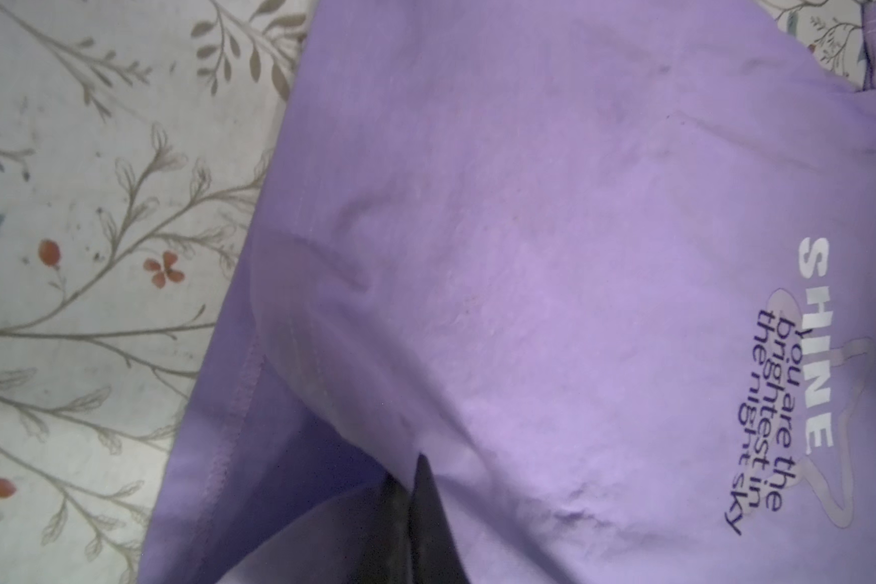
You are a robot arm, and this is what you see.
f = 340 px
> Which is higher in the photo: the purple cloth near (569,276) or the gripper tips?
the purple cloth near (569,276)
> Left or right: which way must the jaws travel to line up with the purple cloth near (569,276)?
right
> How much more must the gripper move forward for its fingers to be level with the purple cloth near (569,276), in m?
0.081
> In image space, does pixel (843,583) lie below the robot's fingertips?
yes
